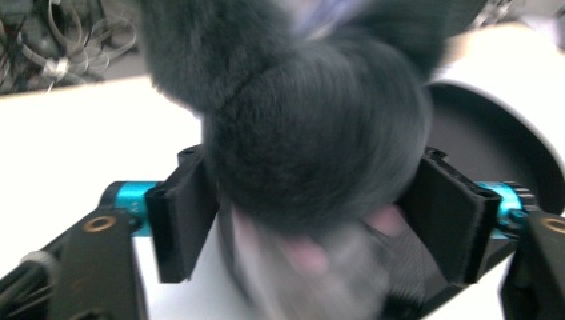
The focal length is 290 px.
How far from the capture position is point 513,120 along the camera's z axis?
0.271m

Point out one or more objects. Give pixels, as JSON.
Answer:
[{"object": "grey furry soft toy", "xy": [313, 134]}]

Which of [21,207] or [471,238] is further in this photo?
[21,207]

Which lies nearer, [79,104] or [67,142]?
[67,142]

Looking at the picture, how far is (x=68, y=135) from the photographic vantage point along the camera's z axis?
0.679 ft

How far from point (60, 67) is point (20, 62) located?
111 millimetres

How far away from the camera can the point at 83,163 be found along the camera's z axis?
0.643 ft

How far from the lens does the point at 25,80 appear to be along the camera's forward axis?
3.372 ft

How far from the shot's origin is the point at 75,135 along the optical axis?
208 millimetres

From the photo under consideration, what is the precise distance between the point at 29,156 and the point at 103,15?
53.86 inches

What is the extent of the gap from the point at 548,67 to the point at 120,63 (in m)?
1.280

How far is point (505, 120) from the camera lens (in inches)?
10.84

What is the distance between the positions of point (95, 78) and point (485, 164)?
1.255 meters

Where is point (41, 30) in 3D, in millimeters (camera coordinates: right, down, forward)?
(-865, -467, 1031)

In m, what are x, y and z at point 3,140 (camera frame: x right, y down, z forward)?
(-0.191, -0.013, 0.196)

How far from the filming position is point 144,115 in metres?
0.231

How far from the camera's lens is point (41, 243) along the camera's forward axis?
16.4cm

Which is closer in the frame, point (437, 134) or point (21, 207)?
point (21, 207)
